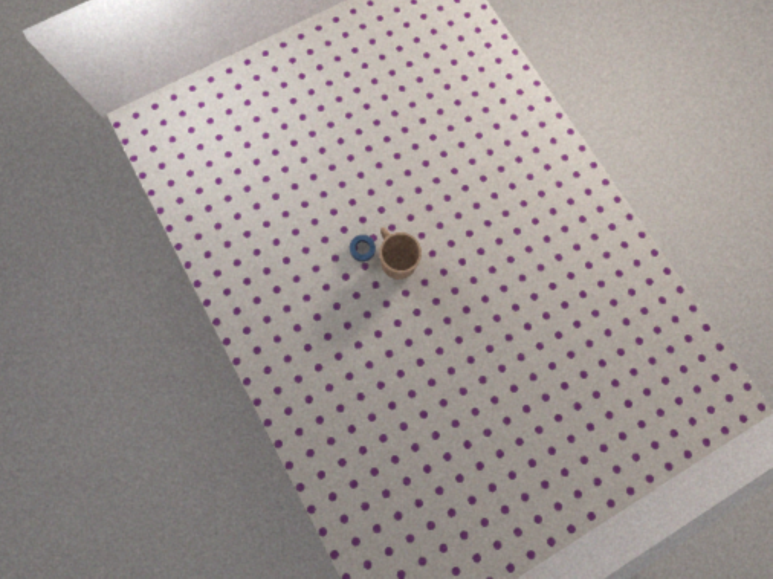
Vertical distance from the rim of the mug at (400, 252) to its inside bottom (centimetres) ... 7.6 centimetres
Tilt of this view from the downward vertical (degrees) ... 12°
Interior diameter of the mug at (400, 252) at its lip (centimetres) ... 7.5 centimetres
